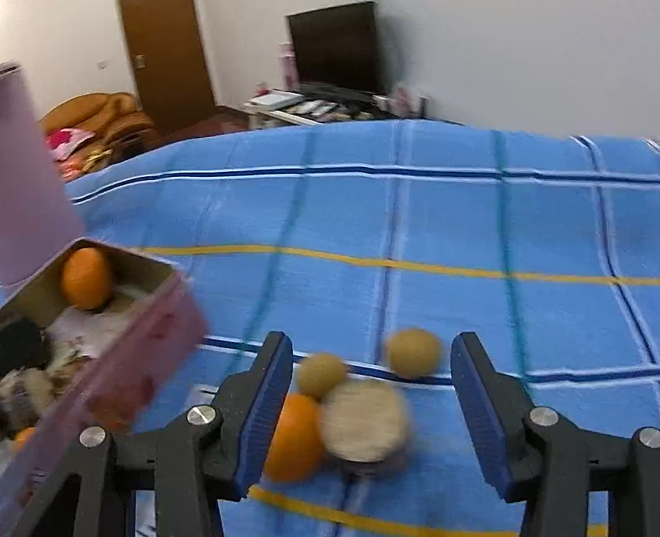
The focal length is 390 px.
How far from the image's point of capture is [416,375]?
178 millimetres

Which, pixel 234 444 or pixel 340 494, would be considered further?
pixel 340 494

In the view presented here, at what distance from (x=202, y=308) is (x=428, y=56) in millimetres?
1540

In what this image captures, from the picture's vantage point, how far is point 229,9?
279.4cm

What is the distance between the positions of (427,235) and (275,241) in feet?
0.355

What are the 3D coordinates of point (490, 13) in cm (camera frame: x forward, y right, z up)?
(105.4, 55.0, 89.9)

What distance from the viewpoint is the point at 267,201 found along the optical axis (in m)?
0.303

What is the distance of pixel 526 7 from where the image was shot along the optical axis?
0.928m

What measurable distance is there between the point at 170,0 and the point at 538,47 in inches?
154.77

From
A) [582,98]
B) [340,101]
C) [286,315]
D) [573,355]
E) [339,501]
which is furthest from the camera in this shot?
[340,101]

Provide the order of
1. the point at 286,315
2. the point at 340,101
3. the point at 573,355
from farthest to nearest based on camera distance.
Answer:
the point at 340,101 → the point at 286,315 → the point at 573,355

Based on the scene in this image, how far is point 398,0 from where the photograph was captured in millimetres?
1360

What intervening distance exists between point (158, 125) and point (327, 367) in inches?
173.12

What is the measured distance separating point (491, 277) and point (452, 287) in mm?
26

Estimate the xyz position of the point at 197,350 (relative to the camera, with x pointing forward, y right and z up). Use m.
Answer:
(0.225, -0.083, -0.051)

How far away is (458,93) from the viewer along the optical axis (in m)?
1.368

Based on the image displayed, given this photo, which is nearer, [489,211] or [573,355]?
[573,355]

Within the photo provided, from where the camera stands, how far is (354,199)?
0.283 m

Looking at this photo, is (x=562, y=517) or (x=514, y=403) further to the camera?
(x=514, y=403)

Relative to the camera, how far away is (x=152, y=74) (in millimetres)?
3492

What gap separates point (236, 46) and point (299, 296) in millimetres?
3494

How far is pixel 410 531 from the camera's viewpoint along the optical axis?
0.124m

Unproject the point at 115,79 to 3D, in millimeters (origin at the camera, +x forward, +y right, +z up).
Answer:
(3290, -2363, 1933)
